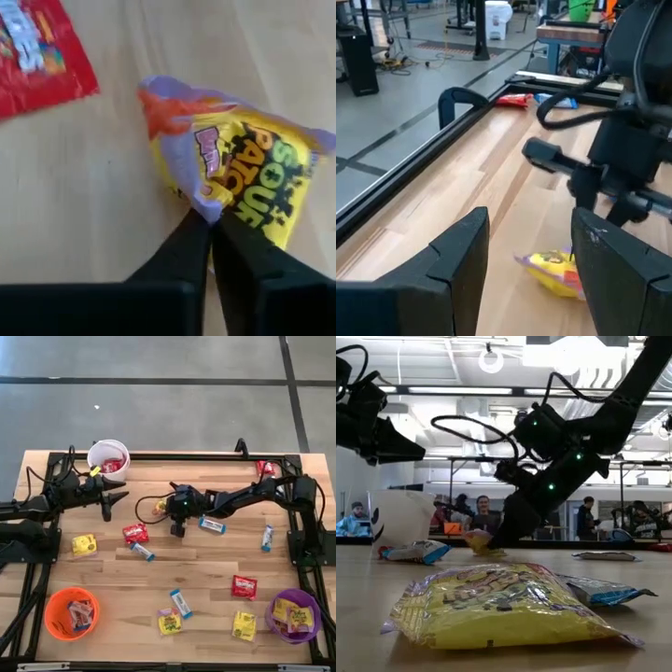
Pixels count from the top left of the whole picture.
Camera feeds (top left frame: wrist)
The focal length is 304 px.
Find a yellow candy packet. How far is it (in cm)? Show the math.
Pixel: (257, 173)
Edge pixels: (147, 133), (306, 191)
Size in pixels = √((306 − 147)² + (191 − 133)²) = 169 px
True size ≈ 6.0 cm
Distance from the camera = focal length × true size ÷ size in pixels = 304 × 6.0 ÷ 169 = 10.8 cm
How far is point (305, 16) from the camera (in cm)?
18.8
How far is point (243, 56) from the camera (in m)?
0.167
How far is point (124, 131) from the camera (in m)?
0.138
